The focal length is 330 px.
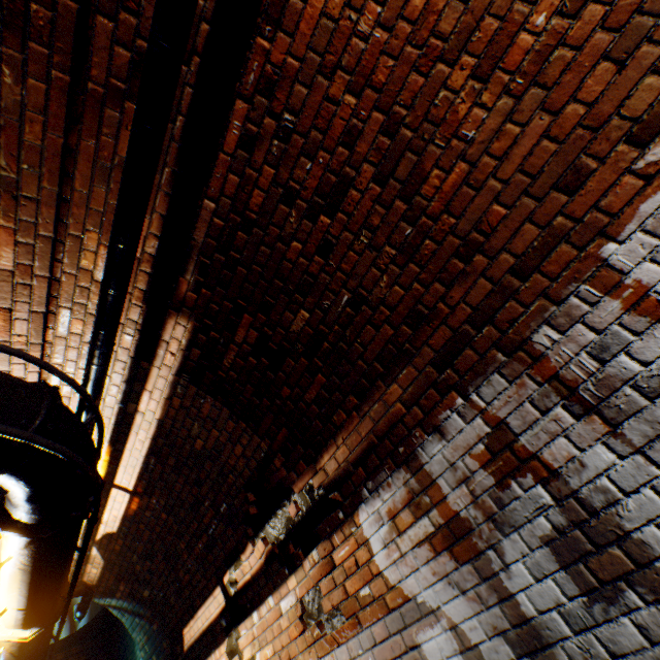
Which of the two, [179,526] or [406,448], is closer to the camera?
[406,448]

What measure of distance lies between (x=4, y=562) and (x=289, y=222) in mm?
3076

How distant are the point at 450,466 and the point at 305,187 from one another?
184 centimetres

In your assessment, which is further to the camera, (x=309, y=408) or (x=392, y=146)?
(x=309, y=408)

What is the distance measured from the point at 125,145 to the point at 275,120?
37.3 inches

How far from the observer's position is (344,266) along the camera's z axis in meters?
2.13

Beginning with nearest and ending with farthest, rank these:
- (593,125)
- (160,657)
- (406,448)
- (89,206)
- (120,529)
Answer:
(593,125) < (406,448) < (89,206) < (120,529) < (160,657)

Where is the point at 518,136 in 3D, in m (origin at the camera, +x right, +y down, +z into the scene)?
(0.88, -0.90, 1.54)

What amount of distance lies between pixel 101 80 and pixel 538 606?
11.1ft

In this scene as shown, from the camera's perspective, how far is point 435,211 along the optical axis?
70.7 inches

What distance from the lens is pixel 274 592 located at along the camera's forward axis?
9.42 feet

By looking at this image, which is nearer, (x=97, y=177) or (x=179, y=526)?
(x=97, y=177)

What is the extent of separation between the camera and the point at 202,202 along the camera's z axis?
2.22 m

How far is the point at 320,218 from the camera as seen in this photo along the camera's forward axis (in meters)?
2.11

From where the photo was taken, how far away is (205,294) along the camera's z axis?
254cm

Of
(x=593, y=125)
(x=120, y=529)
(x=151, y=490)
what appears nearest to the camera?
(x=593, y=125)

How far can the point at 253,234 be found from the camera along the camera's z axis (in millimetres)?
2277

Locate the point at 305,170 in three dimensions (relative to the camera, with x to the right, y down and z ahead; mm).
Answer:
(-149, -983, 2035)

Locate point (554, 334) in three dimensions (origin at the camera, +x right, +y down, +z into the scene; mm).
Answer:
(991, 21, 1458)

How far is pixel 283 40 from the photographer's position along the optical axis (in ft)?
5.85

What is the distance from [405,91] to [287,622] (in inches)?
152

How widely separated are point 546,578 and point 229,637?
346 cm

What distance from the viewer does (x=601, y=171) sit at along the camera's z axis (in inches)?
53.5
